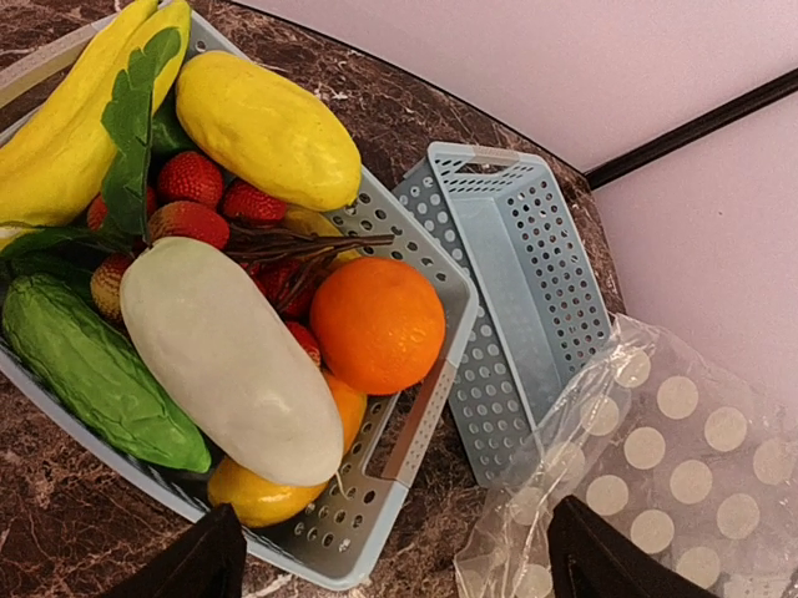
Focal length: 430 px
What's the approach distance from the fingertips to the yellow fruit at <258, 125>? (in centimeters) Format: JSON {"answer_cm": 13.7}
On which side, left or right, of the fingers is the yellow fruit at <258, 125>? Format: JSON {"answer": "left"}
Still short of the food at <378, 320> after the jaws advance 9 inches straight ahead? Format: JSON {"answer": false}
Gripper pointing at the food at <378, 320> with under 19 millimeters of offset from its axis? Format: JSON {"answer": true}
